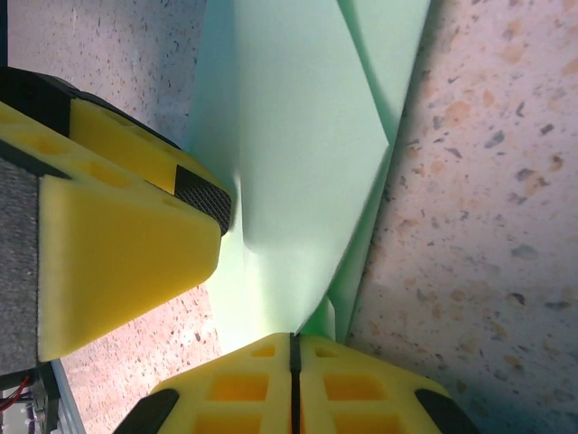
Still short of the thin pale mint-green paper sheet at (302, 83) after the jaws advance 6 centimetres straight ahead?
no
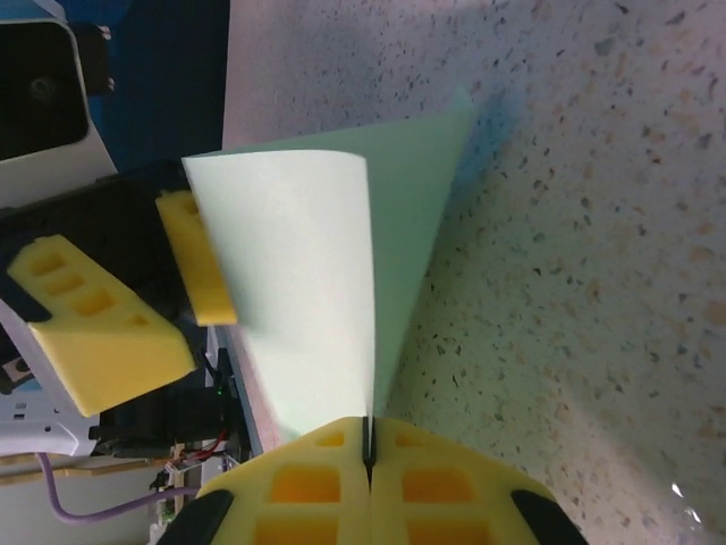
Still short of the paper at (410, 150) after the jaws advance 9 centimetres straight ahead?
no
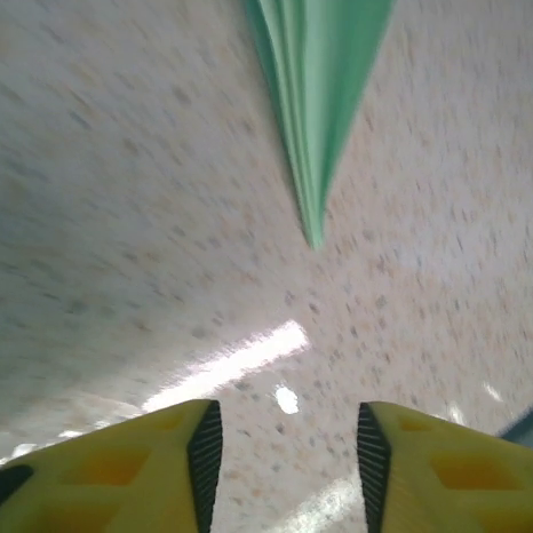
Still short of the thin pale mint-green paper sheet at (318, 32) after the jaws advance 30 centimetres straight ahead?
no
